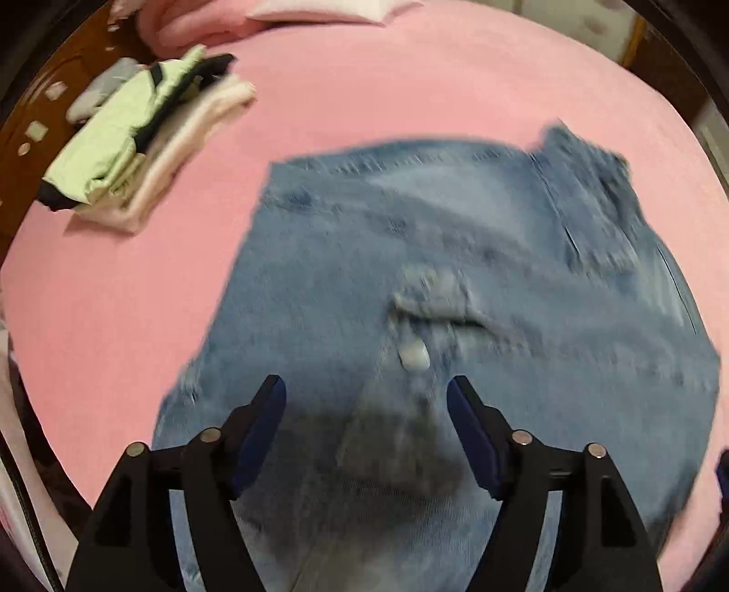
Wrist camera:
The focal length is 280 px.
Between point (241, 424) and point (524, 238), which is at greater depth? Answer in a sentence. Between point (241, 424) and point (524, 238), the object deeper in the scene is point (524, 238).
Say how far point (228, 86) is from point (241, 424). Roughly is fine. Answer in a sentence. The direct distance between point (228, 86) and point (241, 424) works out to 39 cm.
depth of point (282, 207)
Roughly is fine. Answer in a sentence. The camera's distance to point (282, 207) comes out to 21 cm.
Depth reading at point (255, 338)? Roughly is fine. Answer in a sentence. Point (255, 338) sits 17 cm from the camera.
